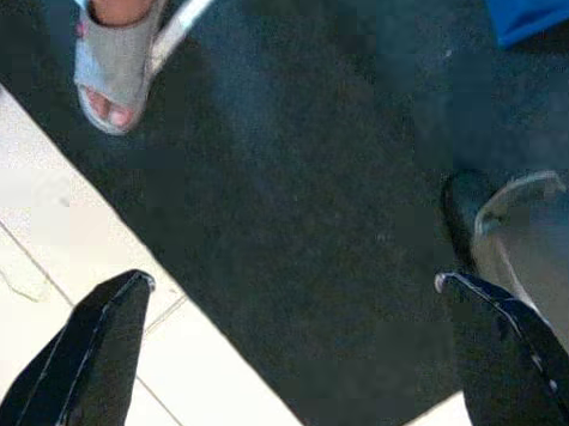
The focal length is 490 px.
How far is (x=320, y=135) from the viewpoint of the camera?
2.245 feet

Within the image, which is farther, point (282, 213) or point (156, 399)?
point (156, 399)

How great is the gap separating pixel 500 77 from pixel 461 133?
81 millimetres

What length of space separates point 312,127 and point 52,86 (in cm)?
40.2

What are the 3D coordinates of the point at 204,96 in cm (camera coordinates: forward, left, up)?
(69.4, 11.4, 16.5)

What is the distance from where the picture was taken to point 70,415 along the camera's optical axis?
0.217 ft

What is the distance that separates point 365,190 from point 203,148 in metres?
0.241

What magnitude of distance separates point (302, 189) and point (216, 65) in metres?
0.212

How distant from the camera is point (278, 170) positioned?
2.309 feet

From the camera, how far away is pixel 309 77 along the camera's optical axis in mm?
672

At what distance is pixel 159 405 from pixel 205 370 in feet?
0.389

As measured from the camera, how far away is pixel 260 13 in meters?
0.660

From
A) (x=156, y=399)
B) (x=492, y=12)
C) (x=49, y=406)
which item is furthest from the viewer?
(x=156, y=399)

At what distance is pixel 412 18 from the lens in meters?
0.635

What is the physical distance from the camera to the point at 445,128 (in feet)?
2.143

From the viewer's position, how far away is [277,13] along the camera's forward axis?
657 millimetres

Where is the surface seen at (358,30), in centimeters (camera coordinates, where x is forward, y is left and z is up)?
(64.8, -9.6, 23.8)

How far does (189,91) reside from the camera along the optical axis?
0.694 m

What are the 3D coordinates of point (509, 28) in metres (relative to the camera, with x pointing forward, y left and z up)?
(0.591, -0.265, 0.218)

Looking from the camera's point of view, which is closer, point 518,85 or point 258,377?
point 518,85

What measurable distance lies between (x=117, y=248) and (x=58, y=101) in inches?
9.62

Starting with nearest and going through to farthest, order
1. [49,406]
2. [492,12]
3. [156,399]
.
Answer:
[49,406] < [492,12] < [156,399]
